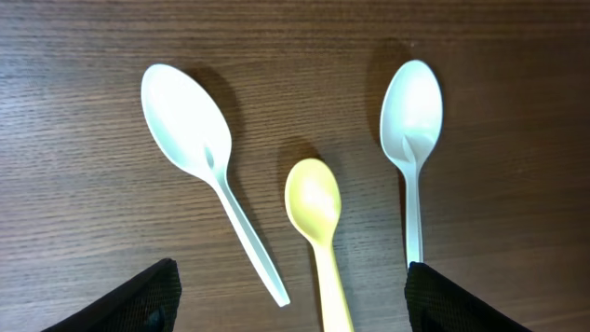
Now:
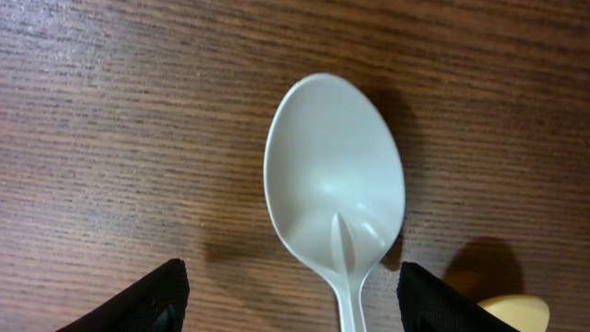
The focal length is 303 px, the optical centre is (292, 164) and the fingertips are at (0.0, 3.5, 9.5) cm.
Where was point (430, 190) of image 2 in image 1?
[247, 117]
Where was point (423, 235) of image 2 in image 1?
[256, 144]
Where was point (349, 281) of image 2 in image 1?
[213, 171]
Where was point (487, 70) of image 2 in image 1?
[250, 47]
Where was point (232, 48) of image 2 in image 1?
[117, 63]
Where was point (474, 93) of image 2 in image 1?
[248, 60]
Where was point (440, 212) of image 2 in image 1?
[258, 128]
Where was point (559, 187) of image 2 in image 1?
[314, 99]
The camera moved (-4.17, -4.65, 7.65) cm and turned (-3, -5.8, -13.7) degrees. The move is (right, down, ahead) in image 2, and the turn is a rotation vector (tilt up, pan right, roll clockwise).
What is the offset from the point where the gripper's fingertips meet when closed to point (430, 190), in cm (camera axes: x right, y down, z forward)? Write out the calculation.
Same point in image 1: (247, 117)
Lens distortion: small
Without the rotation = (247, 117) rotated by (3, 5.8, 13.7) degrees = (292, 95)
Parallax in x = 292 - 430 = -138 px
Pixels from centre = 292 - 292 = 0 px
Depth = (focal length * move right - pixels from centre * move ahead) / parallax = (303 * (-4.17) - 0 * 7.65) / (-138) = (-1263.51 - 0) / (-138) = -1263.51 / (-138) = 9.2 cm
Right of the camera = (x - centre x) * depth / focal length = (430 - 292) * 9.2 / 303 = 4.2 cm
Down from the camera = (y - centre y) * depth / focal length = (190 - 164) * 9.2 / 303 = 0.8 cm
From the fingertips = (right, down, depth) - fingertips = (4.2, 0.8, 9.2) - (0.0, 3.5, 9.5) = (4.2, -2.7, -0.3) cm
If I closed now, would that point be between the fingertips? no
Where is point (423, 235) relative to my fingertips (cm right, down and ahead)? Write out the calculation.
Same point in image 1: (256, 144)
Lens distortion: small
Without the rotation = (256, 144) rotated by (3, 5.8, 13.7) degrees = (294, 124)
Parallax in x = 294 - 423 = -129 px
Pixels from centre = 294 - 292 = 2 px
Depth = (focal length * move right - pixels from centre * move ahead) / parallax = (303 * (-4.17) - 2 * 7.65) / (-129) = (-1263.51 - 15.3) / (-129) = -1278.81 / (-129) = 9.9 cm
Right of the camera = (x - centre x) * depth / focal length = (423 - 292) * 9.9 / 303 = 4.3 cm
Down from the camera = (y - centre y) * depth / focal length = (235 - 164) * 9.9 / 303 = 2.3 cm
From the fingertips = (right, down, depth) - fingertips = (4.3, 2.3, 9.9) - (0.0, 3.5, 9.5) = (4.3, -1.2, 0.4) cm
If I closed now, would that point be between the fingertips? maybe
